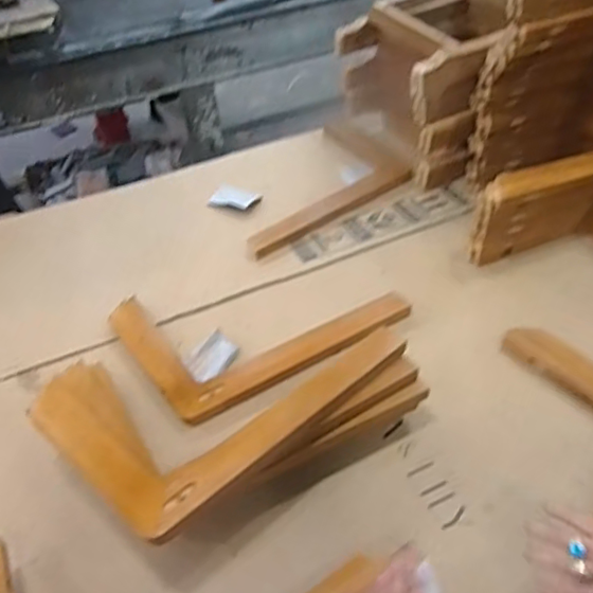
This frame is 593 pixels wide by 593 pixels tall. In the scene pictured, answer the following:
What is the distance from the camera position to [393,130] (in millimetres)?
1514

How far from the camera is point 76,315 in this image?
1176 mm

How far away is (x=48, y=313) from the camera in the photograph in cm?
117.9

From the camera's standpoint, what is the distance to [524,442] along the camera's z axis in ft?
2.985

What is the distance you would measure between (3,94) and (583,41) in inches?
65.56

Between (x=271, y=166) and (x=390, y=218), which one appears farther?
(x=271, y=166)

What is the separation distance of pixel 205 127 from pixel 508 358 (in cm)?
160.8

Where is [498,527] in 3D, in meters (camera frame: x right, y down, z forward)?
(0.274, 0.314, 0.825)

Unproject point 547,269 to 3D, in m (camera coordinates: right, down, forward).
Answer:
(0.481, -0.052, 1.161)

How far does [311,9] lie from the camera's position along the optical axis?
2.115 metres

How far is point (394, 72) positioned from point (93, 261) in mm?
831

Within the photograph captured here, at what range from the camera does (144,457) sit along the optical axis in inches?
31.34

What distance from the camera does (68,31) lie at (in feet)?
6.949

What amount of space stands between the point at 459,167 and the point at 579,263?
1.162ft

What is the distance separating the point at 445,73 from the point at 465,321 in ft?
1.629

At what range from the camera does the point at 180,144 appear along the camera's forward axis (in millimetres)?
2306

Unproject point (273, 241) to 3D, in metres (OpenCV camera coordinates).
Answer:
(-0.047, -0.112, 1.253)

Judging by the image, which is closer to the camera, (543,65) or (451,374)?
(451,374)

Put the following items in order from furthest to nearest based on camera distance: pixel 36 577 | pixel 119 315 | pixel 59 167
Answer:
pixel 59 167
pixel 119 315
pixel 36 577

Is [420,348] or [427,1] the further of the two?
[427,1]

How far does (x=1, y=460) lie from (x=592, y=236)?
1141 millimetres

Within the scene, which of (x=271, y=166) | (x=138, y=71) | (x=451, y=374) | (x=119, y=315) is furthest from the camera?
(x=138, y=71)

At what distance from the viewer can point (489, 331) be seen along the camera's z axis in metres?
1.079
